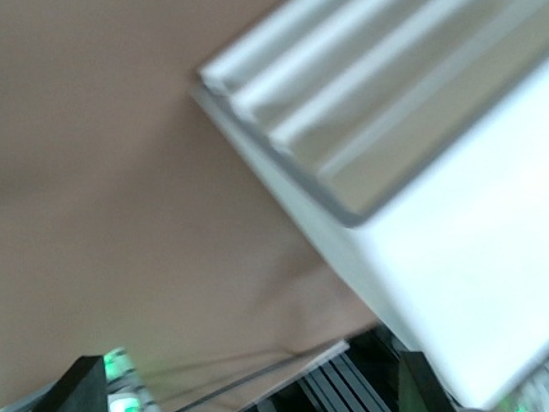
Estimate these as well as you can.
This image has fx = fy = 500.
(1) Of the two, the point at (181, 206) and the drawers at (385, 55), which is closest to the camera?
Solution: drawers at (385, 55)
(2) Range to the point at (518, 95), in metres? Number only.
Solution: 0.301
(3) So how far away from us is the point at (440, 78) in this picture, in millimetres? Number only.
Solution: 352
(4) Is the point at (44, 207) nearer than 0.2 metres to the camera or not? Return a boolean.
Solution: False
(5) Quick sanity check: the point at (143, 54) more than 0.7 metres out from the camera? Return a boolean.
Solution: False
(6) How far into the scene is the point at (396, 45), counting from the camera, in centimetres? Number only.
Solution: 40.0
